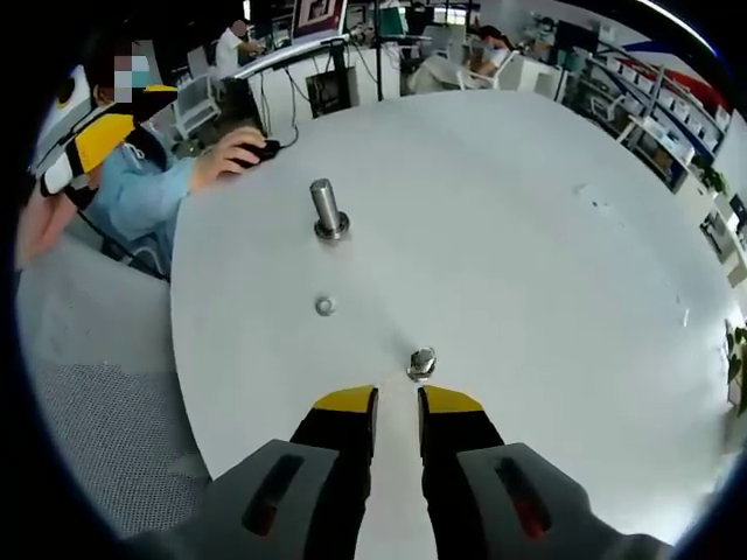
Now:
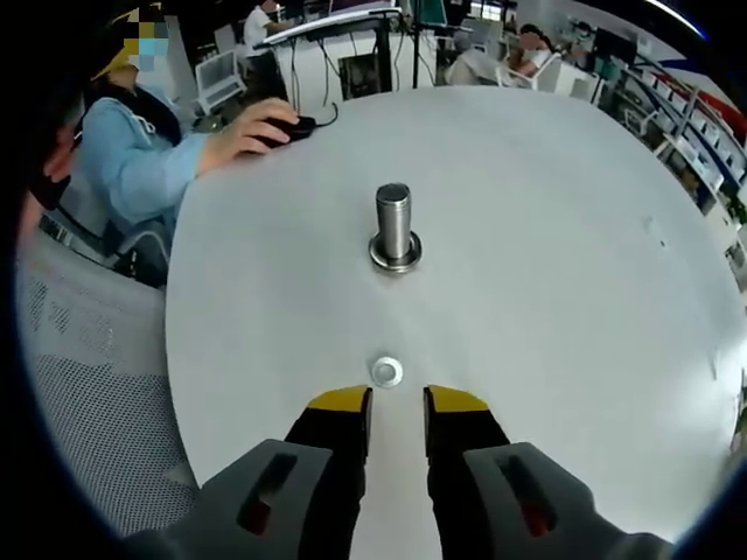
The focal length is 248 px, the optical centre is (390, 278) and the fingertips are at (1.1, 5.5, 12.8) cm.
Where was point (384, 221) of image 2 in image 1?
[317, 204]
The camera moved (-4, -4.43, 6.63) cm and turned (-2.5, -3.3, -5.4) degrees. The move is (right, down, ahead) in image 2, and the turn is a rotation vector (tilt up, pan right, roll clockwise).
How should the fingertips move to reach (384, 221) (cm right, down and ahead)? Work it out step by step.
In image 1: (317, 204)
Lens distortion: too large to triangulate
Depth by eye ≈ 13.6 cm
Right of the camera = (x − centre x) × depth ÷ focal length = (384 − 390) × 13.6 ÷ 248 = -0.3 cm
Down from the camera = (y − centre y) × depth ÷ focal length = (221 − 278) × 13.6 ÷ 248 = -3.1 cm
Offset = (right, down, depth) − fingertips = (-0.3, -3.1, 13.6) − (1.1, 5.5, 12.8) = (-1.4, -8.6, 0.8) cm
Between the fingers? no
